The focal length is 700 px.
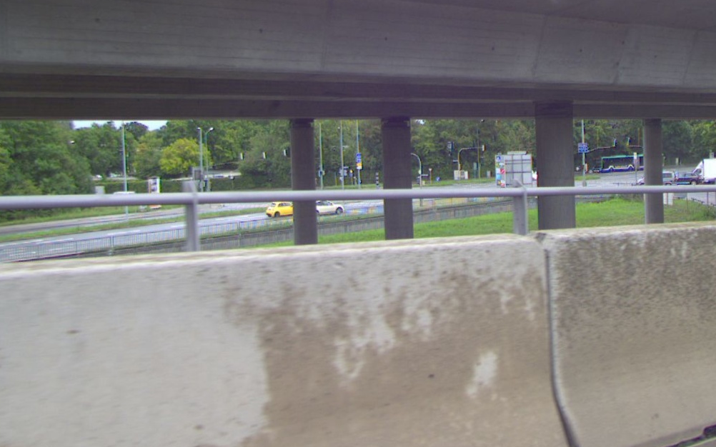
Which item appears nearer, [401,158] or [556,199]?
[556,199]

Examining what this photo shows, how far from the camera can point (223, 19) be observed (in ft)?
29.7

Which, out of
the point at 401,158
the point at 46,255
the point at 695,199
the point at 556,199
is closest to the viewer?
the point at 556,199

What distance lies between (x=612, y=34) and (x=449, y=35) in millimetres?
3626

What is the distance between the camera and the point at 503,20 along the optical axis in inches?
438

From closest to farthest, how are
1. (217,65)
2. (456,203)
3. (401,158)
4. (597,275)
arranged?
(597,275)
(217,65)
(401,158)
(456,203)

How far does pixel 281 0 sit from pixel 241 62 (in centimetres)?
97

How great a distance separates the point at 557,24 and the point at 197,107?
15.7 meters

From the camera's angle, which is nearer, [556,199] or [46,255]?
[556,199]

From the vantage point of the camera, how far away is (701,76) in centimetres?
1396

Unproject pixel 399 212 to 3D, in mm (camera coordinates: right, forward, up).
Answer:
(1738, 28768, 458)

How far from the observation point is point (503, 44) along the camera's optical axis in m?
11.3

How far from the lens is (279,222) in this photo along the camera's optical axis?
61306 mm

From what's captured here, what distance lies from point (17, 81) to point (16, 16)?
7.43m

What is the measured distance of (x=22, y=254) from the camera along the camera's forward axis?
51327mm

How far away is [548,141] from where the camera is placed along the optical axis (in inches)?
867

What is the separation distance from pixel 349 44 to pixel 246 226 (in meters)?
51.1

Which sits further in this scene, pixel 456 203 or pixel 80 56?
pixel 456 203

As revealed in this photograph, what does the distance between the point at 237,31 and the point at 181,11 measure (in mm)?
755

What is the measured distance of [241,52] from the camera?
9.38 m

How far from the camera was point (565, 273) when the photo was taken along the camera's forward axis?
3292 millimetres

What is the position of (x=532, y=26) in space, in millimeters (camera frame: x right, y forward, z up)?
(2950, 11467, 3187)

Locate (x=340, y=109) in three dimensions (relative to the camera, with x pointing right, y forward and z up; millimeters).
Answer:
(-663, 27065, 4248)
